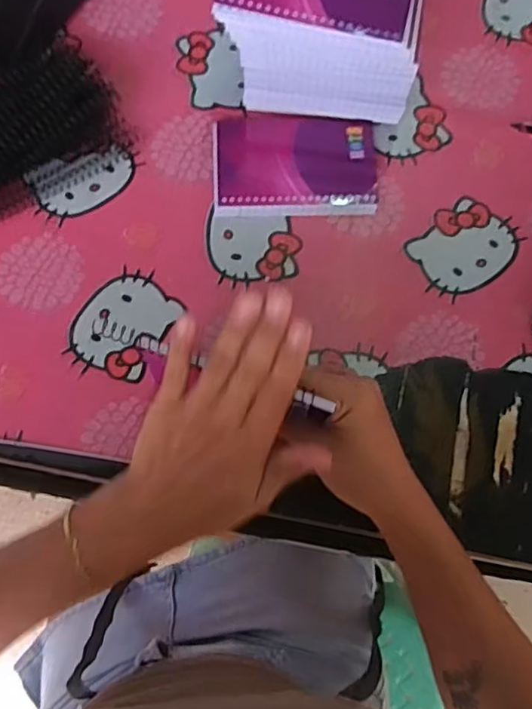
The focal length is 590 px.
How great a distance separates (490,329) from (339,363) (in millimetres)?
123

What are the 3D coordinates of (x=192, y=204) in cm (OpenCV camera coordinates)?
(-5.9, -11.9, 50.1)

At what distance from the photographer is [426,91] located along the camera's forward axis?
0.54 m

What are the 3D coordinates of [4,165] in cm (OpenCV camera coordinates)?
(-20.9, -14.8, 50.0)

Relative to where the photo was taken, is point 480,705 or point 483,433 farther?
point 483,433

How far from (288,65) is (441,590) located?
1.288 feet

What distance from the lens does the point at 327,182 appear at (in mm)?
504

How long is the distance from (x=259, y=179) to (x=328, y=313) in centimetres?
12.7

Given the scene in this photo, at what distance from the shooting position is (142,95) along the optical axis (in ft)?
1.75

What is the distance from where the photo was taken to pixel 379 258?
19.27 inches

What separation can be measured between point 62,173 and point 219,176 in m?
0.13

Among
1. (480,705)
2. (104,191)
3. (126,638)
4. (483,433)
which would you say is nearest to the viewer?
(480,705)

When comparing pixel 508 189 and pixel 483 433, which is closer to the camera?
pixel 483 433

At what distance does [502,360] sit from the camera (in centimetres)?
46.0

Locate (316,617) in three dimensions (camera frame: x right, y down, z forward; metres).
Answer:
(0.051, 0.265, 0.571)

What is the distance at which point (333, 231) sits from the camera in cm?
49.6

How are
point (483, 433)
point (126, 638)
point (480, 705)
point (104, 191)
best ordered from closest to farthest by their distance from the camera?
point (480, 705) → point (483, 433) → point (104, 191) → point (126, 638)

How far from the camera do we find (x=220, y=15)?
0.44 meters

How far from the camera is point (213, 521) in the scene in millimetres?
370

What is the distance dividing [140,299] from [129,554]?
0.667 ft

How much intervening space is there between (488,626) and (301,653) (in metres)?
0.24

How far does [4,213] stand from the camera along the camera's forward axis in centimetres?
49.8

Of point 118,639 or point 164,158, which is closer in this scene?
point 164,158
